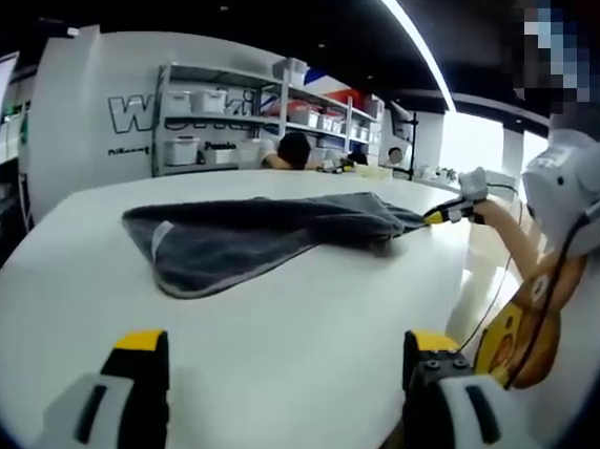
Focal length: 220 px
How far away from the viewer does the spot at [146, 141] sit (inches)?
Its depth is about 74.8 inches.
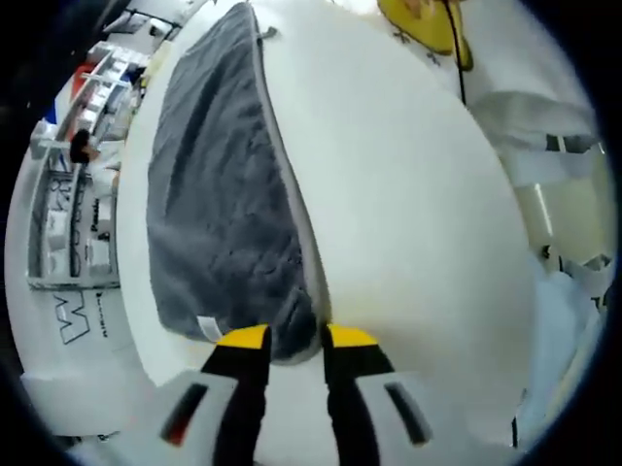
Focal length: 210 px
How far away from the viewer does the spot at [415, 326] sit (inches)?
Its depth is about 3.9 inches.
